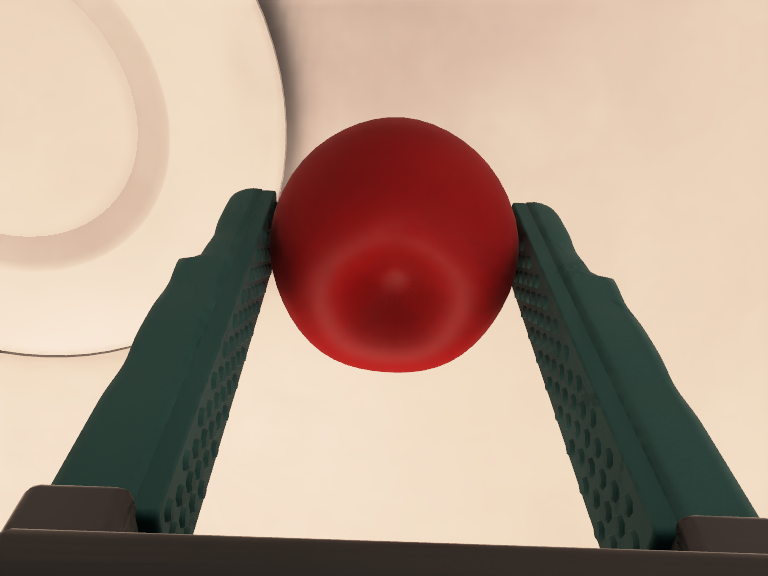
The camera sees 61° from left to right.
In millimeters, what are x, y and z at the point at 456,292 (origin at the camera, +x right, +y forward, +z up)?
(15, 136, -1)

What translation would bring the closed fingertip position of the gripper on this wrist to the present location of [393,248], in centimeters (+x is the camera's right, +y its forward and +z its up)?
(0.0, -3.6, -0.8)

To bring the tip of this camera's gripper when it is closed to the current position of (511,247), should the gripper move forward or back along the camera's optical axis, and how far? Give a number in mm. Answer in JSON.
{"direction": "back", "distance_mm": 26}

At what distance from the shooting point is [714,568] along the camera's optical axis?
0.202ft

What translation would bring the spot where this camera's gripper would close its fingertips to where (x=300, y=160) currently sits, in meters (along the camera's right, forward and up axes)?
(-0.036, 0.091, 0.035)

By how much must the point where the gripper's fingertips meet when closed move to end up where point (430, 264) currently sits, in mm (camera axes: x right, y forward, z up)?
(7, -33, -11)

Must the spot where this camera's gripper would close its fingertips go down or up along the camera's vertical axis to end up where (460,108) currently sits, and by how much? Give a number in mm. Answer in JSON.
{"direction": "up", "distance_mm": 53}

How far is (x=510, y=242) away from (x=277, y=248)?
5.1 cm

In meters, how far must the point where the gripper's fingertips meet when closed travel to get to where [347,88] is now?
0.098

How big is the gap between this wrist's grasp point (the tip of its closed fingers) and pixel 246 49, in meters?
0.101

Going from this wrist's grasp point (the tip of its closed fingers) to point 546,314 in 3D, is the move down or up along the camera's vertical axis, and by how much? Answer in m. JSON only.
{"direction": "down", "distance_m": 0.021}

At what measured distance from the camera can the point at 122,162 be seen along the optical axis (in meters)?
0.252

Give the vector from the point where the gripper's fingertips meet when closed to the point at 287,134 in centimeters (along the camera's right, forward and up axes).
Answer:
(-4.0, 8.5, 4.4)

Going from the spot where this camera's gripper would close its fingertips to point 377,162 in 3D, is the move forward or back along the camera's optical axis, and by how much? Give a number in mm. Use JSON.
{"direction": "back", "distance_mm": 35}

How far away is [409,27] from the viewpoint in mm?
233

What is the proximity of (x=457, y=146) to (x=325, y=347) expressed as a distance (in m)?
0.053

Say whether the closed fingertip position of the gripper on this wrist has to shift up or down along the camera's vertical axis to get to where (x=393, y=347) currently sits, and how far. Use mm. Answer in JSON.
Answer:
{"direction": "down", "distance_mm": 29}

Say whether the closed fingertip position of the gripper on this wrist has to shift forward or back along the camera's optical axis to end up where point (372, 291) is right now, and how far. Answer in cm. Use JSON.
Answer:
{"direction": "back", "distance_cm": 2.3}

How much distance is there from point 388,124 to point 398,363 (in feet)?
0.176

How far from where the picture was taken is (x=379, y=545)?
62mm
